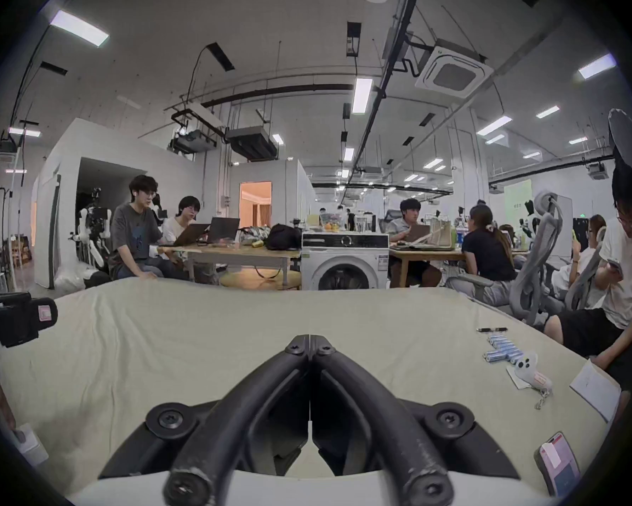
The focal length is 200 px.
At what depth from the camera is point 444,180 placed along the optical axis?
6.968 meters

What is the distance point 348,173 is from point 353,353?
27.958ft

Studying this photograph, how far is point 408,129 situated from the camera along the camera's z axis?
6.659 m

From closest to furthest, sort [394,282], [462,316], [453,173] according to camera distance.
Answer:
[462,316]
[394,282]
[453,173]

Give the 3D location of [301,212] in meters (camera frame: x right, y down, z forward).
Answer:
(-0.485, -1.397, 6.834)

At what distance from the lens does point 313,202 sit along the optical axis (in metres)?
8.167

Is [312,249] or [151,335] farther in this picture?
[312,249]

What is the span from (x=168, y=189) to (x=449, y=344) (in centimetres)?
614.3

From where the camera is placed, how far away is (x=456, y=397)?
0.257m

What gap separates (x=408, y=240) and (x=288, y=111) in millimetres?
6546

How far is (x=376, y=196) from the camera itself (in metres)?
7.664

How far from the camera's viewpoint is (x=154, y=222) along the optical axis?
54.13 inches

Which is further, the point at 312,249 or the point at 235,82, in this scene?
the point at 235,82

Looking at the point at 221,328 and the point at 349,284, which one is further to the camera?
the point at 349,284

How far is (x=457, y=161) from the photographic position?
16.564 feet

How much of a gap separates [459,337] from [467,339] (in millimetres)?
25

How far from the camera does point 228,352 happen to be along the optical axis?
0.426 m

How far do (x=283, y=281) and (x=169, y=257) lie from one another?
39.18 inches

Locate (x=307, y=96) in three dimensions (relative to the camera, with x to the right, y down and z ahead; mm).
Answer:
(-222, -4879, 5059)

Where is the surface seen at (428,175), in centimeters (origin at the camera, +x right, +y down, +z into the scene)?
(475.6, -320.2, 720.9)

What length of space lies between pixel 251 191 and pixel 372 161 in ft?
17.543

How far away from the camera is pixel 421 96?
4.447 meters

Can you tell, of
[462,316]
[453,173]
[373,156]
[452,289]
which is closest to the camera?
[462,316]
